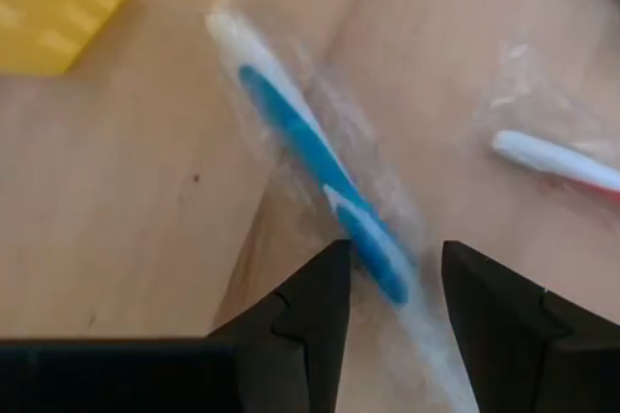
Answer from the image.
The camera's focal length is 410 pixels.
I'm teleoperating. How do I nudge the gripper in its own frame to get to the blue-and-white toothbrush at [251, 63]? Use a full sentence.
The fingertips will meet the blue-and-white toothbrush at [251, 63] after a gripper-frame move of 39 mm to the left, 51 mm up and 15 mm forward.
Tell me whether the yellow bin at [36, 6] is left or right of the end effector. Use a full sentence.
The yellow bin at [36, 6] is positioned to the gripper's left.
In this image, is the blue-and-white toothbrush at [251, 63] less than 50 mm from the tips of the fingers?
no
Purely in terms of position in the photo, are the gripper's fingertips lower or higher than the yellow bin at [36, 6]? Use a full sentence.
In the photo, the gripper's fingertips appear lower than the yellow bin at [36, 6].
